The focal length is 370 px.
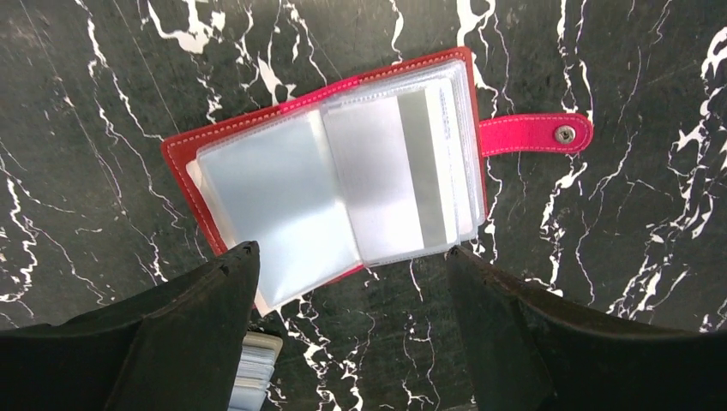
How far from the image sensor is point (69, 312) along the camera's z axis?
0.218 m

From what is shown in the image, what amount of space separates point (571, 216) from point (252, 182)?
20.8 centimetres

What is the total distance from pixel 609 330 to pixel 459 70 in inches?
5.51

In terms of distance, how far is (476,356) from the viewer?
11.4 centimetres

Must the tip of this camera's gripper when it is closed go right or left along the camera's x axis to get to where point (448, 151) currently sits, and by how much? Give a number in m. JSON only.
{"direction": "right", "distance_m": 0.047}

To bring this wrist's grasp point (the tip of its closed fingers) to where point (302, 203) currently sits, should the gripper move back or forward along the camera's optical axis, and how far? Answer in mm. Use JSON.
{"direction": "forward", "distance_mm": 36}

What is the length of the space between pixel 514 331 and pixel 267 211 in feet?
0.413

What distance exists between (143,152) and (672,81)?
11.75 inches

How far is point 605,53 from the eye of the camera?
20.1 centimetres

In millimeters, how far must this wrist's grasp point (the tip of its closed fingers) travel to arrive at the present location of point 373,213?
49

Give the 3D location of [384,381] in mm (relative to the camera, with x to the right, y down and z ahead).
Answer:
(22, 135, 290)

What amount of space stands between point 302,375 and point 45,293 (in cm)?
16.9

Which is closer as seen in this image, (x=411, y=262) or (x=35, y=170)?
(x=35, y=170)

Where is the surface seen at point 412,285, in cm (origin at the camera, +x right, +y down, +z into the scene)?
(3.8, 5.2, 25.1)

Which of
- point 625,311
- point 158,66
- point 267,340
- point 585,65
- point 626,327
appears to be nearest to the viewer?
point 626,327

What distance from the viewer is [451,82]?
167mm

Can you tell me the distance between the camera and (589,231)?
256mm

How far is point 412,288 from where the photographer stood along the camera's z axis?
0.828 ft

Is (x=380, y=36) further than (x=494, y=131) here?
No

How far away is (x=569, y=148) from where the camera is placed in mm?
192

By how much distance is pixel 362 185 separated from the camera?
0.613ft

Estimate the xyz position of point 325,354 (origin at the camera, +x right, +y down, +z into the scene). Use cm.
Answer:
(-2.3, 10.5, 26.7)

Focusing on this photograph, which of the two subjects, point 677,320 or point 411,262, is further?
point 677,320

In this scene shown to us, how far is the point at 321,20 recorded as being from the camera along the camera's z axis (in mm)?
172

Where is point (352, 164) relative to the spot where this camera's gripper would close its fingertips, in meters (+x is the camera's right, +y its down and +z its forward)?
(0.000, -0.039, 0.032)

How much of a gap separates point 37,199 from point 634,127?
33.8cm

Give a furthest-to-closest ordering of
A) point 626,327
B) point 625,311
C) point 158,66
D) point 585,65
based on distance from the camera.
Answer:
point 625,311 → point 585,65 → point 158,66 → point 626,327
